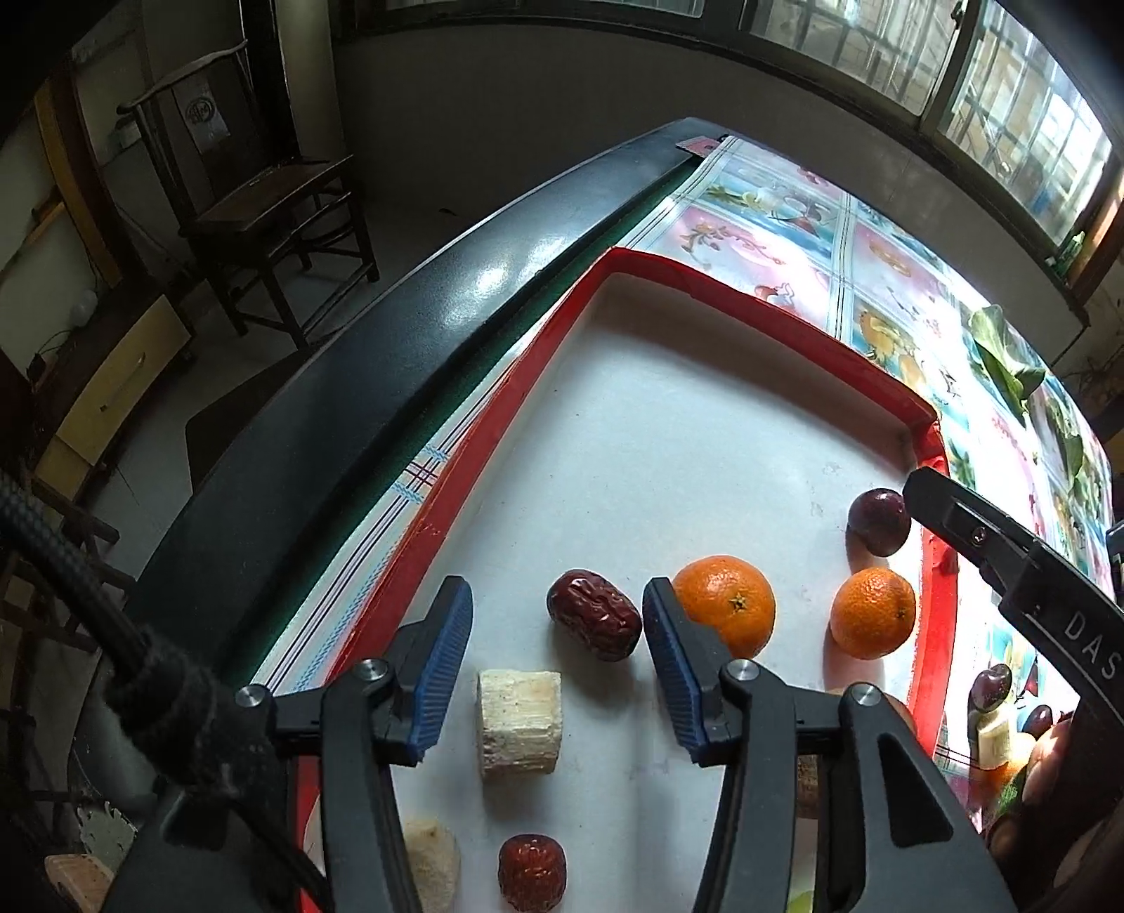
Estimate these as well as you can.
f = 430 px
(1) Whats the length of the small date at <583, 600>
[A] 56 millimeters
[B] 17 millimeters
[C] 30 millimeters
[D] 9 millimeters
Solution: [C] 30 millimeters
